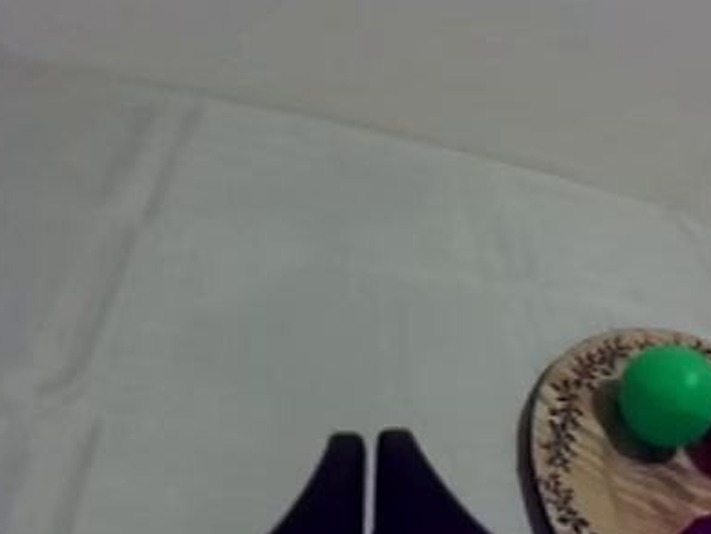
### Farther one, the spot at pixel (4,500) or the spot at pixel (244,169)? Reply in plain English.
The spot at pixel (244,169), it's more distant.

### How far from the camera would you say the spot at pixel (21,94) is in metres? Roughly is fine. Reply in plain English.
I'd say 0.59 m.

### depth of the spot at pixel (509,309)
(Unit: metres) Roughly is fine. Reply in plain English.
It's about 0.50 m away.

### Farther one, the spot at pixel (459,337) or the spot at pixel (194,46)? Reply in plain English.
The spot at pixel (194,46) is deeper.

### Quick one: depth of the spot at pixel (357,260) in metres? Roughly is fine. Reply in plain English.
Its depth is about 0.51 m.

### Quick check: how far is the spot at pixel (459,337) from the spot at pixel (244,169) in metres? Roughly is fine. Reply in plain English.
roughly 0.23 m

